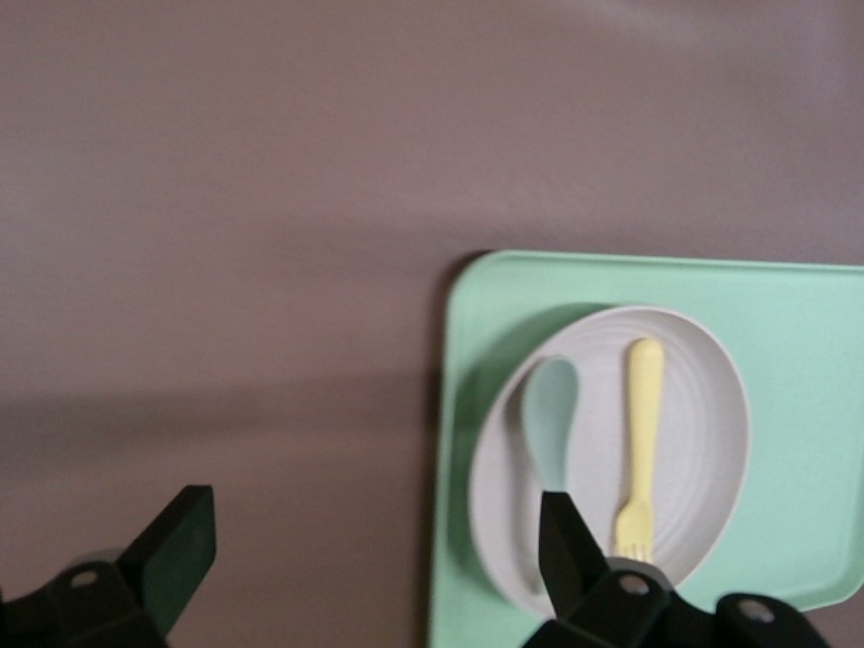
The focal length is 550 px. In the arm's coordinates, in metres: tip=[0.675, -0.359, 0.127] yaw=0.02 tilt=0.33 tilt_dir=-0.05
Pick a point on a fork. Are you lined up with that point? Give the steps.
Fork: at (633, 527)
Going straight down, the gripper lands at: (311, 408)
Error right in the picture ≈ 0.195 m
Error up in the picture ≈ -0.097 m
Picture right, in the arm's axes = (cos(yaw), sin(yaw)) = (cos(0.02), sin(0.02)) = (1.000, 0.020)
Picture up, in the arm's axes = (-sin(yaw), cos(yaw)) = (-0.020, 1.000)
Move = error right × picture right + error up × picture up = 0.195 × (1.000, 0.020) + (-0.097) × (-0.020, 1.000) = (0.197, -0.093) m
Goal = tip + move = (0.675, -0.359) + (0.197, -0.093) = (0.872, -0.452) m
Distance to move = √(0.197² + (-0.093)²) = 0.218 m
Lined up (within 0.02 m)? 0.218 ≥ 0.02, so no
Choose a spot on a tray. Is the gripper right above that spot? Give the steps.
Tray: at (789, 324)
Going straight down, the gripper lands at: (311, 408)
Error right in the picture ≈ 0.341 m
Error up in the picture ≈ 0.022 m
Picture right, in the arm's axes = (cos(yaw), sin(yaw)) = (cos(0.02), sin(0.02)) = (1.000, 0.020)
Picture up, in the arm's axes = (-sin(yaw), cos(yaw)) = (-0.020, 1.000)
Move = error right × picture right + error up × picture up = 0.341 × (1.000, 0.020) + 0.022 × (-0.020, 1.000) = (0.341, 0.029) m
Goal = tip + move = (0.675, -0.359) + (0.341, 0.029) = (1.016, -0.330) m
Distance to move = √(0.341² + 0.029²) = 0.342 m
Lined up (within 0.02 m)? 0.342 ≥ 0.02, so no
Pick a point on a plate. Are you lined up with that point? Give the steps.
Plate: at (703, 423)
Going straight down, the gripper lands at: (311, 408)
Error right in the picture ≈ 0.254 m
Error up in the picture ≈ -0.038 m
Picture right, in the arm's axes = (cos(yaw), sin(yaw)) = (cos(0.02), sin(0.02)) = (1.000, 0.020)
Picture up, in the arm's axes = (-sin(yaw), cos(yaw)) = (-0.020, 1.000)
Move = error right × picture right + error up × picture up = 0.254 × (1.000, 0.020) + (-0.038) × (-0.020, 1.000) = (0.255, -0.033) m
Goal = tip + move = (0.675, -0.359) + (0.255, -0.033) = (0.930, -0.392) m
Distance to move = √(0.255² + (-0.033)²) = 0.257 m
Lined up (within 0.02 m)? 0.257 ≥ 0.02, so no
